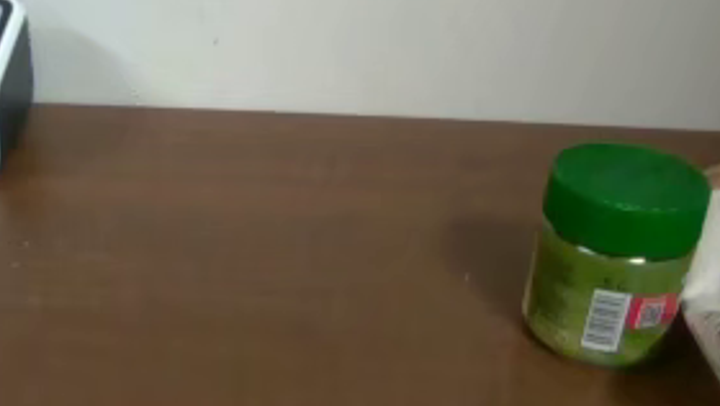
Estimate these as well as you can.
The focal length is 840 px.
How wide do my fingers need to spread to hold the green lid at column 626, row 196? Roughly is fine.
Looks like 6 cm.

